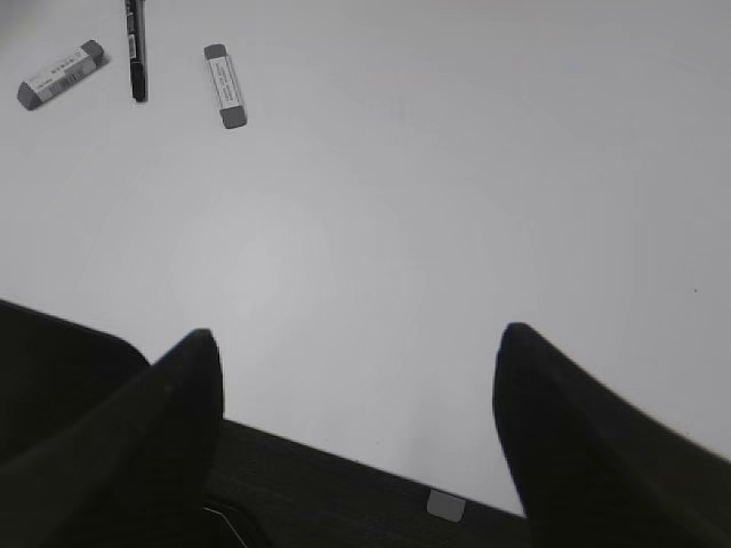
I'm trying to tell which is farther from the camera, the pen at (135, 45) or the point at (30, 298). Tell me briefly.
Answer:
The pen at (135, 45).
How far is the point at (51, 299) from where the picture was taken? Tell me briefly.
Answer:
Roughly 32.6 centimeters from the viewpoint.
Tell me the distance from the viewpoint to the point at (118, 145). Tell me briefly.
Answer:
37.0 centimeters.
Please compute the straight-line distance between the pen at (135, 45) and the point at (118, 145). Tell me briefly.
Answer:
It's about 8.0 centimeters.
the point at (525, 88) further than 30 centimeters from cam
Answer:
Yes.
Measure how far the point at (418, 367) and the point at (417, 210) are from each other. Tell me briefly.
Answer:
About 10.1 centimeters.
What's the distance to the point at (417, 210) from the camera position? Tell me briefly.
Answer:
Depth: 35.9 centimeters.
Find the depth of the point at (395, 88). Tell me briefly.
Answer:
39.9 centimeters.
